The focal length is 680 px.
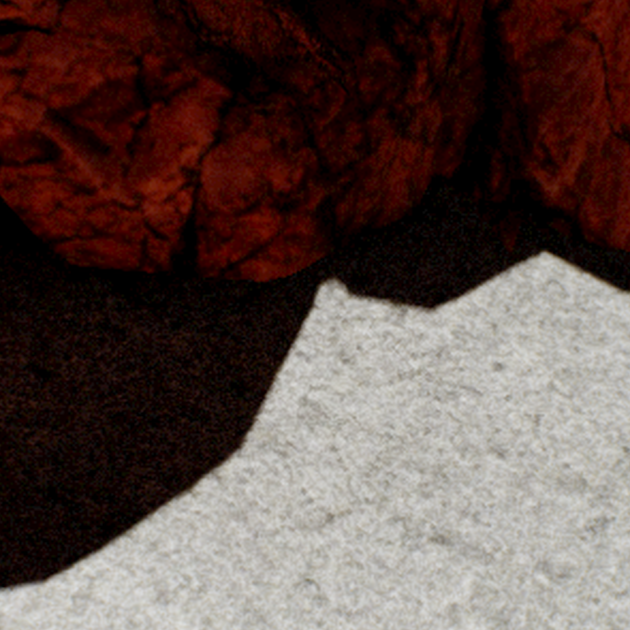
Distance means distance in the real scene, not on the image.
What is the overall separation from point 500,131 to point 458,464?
5.34 meters

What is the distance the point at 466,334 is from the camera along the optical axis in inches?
374

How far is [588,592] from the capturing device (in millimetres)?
8142

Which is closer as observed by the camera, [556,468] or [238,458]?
[238,458]

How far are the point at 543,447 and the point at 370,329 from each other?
282cm

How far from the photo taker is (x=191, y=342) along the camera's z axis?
28.1 ft

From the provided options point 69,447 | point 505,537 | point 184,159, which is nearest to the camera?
point 69,447

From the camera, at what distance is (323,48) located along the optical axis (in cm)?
915

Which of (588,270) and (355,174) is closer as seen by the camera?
(355,174)

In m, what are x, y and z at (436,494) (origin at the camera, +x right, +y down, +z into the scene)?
(1.51, 2.26, 8.24)

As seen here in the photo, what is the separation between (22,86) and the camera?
340 inches

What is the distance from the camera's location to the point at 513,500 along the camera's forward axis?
8493 millimetres

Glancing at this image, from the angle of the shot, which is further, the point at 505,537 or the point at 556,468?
the point at 556,468

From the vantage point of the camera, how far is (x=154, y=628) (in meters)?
6.67

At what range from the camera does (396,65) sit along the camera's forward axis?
953cm

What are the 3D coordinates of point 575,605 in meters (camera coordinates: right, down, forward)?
(3.22, 3.60, 7.97)

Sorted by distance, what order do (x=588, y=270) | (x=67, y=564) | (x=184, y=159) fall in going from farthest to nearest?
(x=588, y=270), (x=184, y=159), (x=67, y=564)

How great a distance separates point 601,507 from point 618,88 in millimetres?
6873

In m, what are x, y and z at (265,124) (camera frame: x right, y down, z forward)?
(-0.61, -2.29, 8.95)

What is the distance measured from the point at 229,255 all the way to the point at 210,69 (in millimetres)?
2365

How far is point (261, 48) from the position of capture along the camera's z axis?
9268 mm

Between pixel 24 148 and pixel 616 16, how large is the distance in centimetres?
912

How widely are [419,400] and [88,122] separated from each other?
5.36 meters
